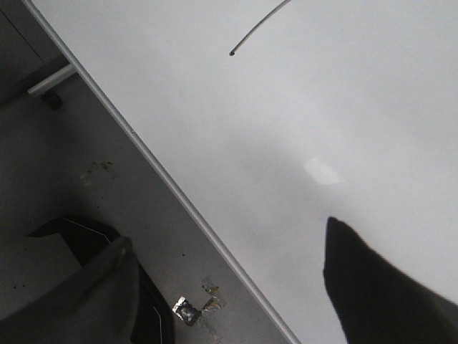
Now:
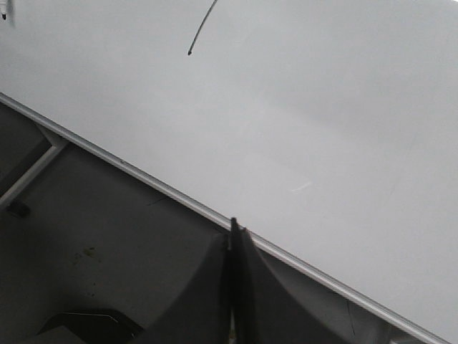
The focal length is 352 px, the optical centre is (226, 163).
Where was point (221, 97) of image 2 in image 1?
[253, 121]
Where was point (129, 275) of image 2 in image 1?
[136, 201]
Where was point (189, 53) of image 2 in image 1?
[231, 54]
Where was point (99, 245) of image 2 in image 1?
[117, 162]
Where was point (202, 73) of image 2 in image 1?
[240, 83]
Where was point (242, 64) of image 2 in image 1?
[291, 97]
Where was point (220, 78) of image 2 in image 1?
[258, 99]
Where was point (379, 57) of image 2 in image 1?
out of view
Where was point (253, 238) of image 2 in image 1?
[241, 272]
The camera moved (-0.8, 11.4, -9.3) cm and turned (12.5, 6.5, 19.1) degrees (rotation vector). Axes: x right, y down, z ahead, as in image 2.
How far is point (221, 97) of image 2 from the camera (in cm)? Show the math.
Match in image 1: (253, 121)
Lens distortion: small
Corrected for the turn = (253, 121) rotated by (-12.5, -6.5, -19.1) degrees = (211, 197)
Shift in y = 197 - 97 = 100 px
Pixels from centre = 197 - 163 = 34 px
Depth = (focal length × move down - pixels from centre × move ahead) / shift = (352 × 11.4 - 34 × (-9.3)) / 100 = (4012.8 - (-316.2)) / 100 = 4329 / 100 = 43.3 cm
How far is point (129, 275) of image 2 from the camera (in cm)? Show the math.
Match in image 1: (136, 201)
Lens distortion: small
Corrected for the turn = (136, 201) rotated by (-12.5, -6.5, -19.1) degrees = (119, 321)
Shift in y = 321 - 275 = 46 px
Pixels from centre = 321 - 163 = 158 px
Depth = (focal length × move down - pixels from centre × move ahead) / shift = (352 × 11.4 - 158 × (-9.3)) / 46 = (4012.8 - (-1469.4)) / 46 = 5482.2 / 46 = 119.2 cm
